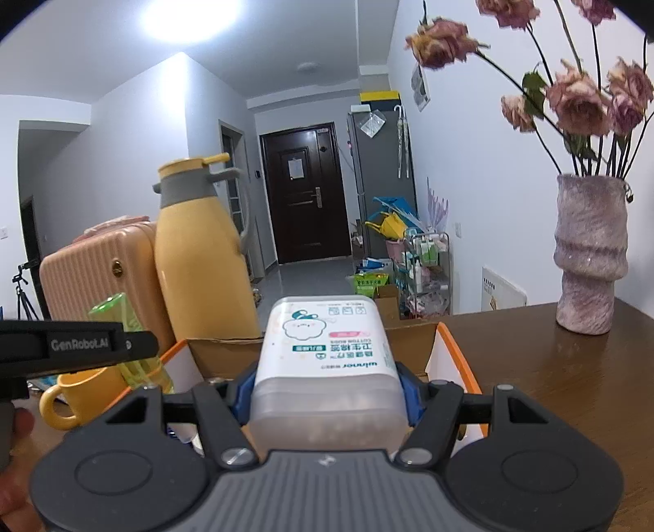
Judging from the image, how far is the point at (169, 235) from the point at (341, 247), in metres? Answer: Close to 4.40 meters.
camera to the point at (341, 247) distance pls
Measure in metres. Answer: Maybe 4.71 meters.
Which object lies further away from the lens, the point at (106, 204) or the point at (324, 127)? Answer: The point at (324, 127), I'd say.
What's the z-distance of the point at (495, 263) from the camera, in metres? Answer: About 1.21 meters.
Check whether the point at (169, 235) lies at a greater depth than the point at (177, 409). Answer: yes
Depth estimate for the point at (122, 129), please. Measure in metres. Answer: 2.26 meters or so.
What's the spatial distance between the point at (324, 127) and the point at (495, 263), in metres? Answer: Close to 3.91 meters.
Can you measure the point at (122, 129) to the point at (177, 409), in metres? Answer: Around 3.48 meters, point to point.
